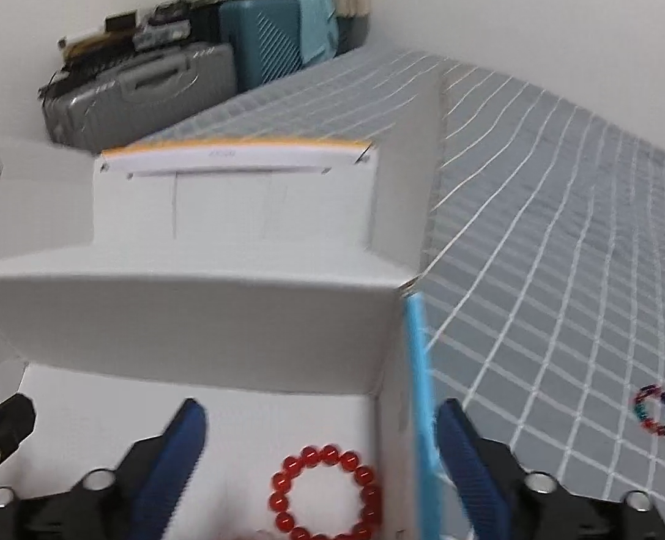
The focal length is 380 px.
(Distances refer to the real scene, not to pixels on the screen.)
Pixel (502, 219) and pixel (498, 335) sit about 222 millimetres from each other.
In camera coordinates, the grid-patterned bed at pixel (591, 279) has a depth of 406 millimetres.
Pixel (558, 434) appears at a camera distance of 248 millimetres.
